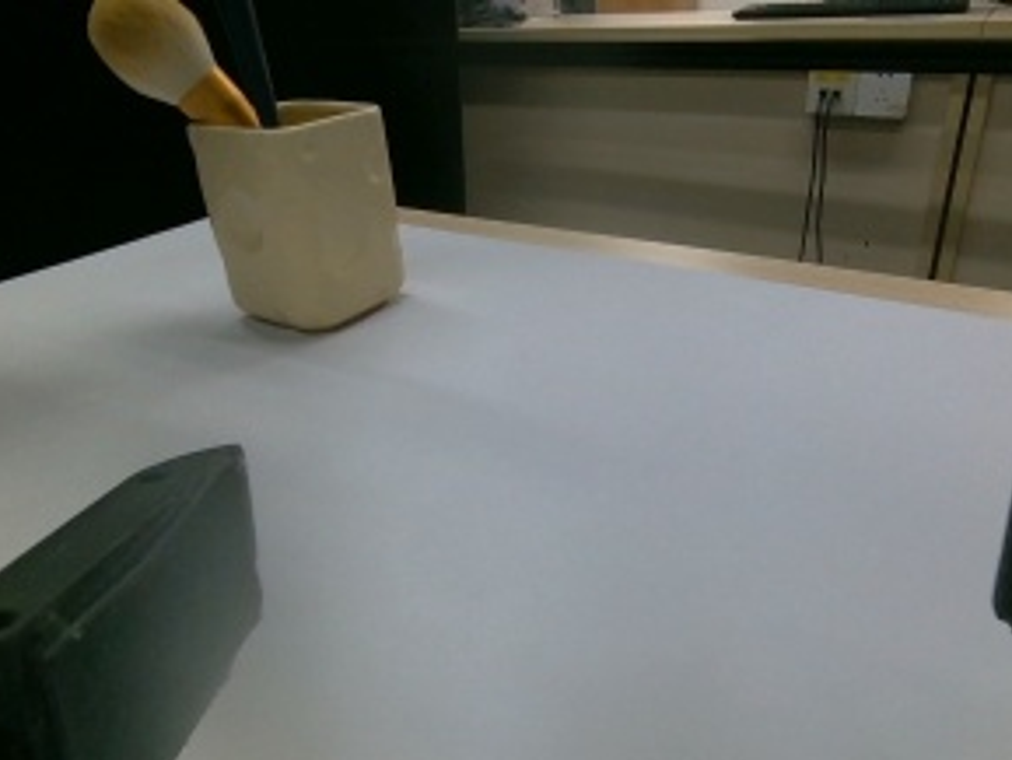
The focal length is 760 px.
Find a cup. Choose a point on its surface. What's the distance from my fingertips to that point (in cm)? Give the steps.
Where the fingertips would meet: pixel (615, 463), depth ≈ 11.2 cm
Cup: pixel (295, 180), depth ≈ 37.6 cm
Ahead = object depth - fingertip depth = 37.6 - 11.2 = 26.4 cm
Right of the fingertips ≈ -13.7 cm
Down from the fingertips ≈ -12.5 cm
Total distance = sqrt(ahead^2 + right^2 + down^2) = sqrt(26.4^2 + (-13.7)^2 + (-12.5)^2) = 32.3 cm
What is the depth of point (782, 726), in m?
0.191
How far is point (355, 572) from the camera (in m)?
0.250
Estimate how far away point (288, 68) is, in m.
1.108
